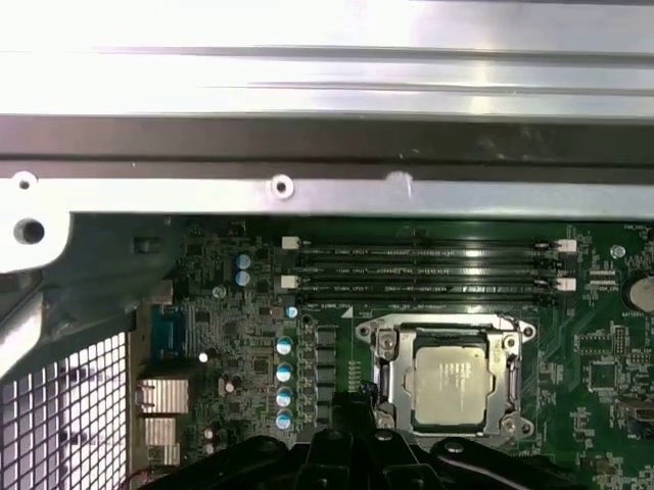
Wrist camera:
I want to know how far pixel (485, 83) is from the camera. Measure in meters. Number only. 0.246
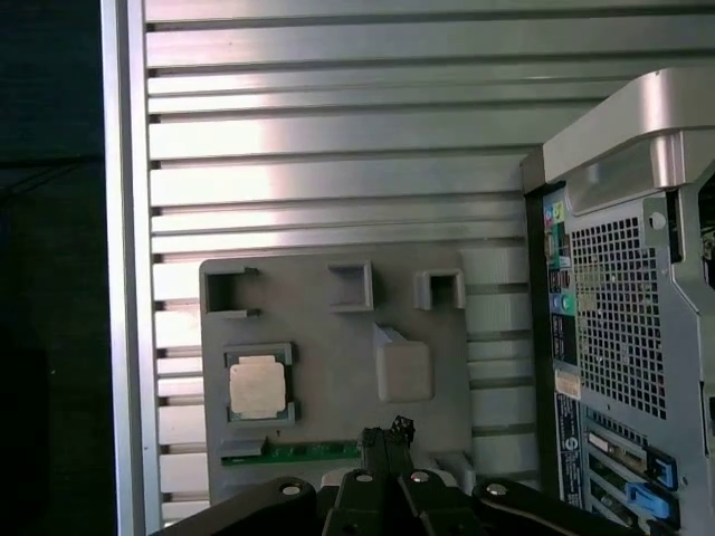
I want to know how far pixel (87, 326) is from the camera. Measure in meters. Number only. 1.187
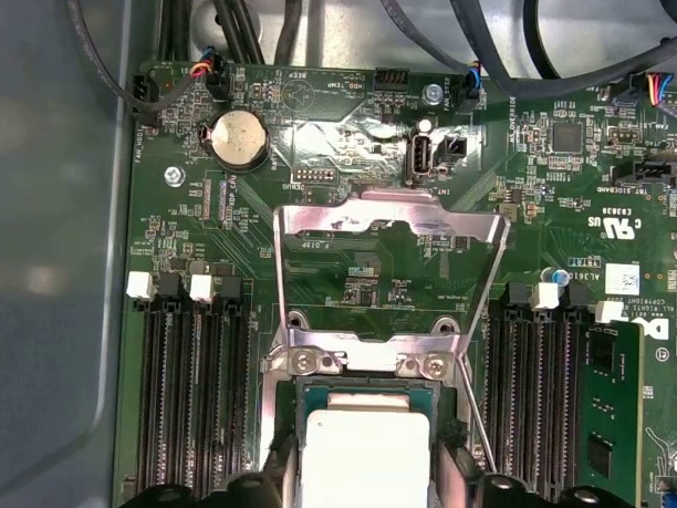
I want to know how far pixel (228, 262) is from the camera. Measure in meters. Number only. 0.161
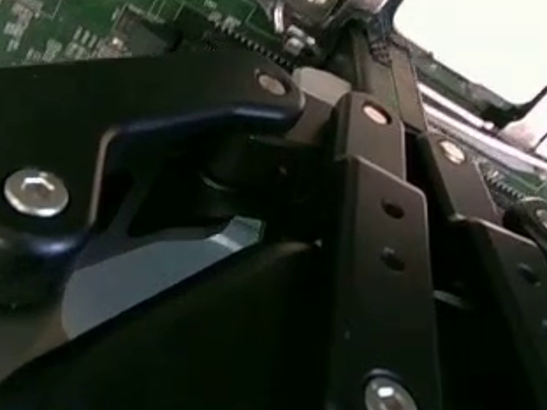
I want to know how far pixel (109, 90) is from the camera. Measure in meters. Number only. 0.096
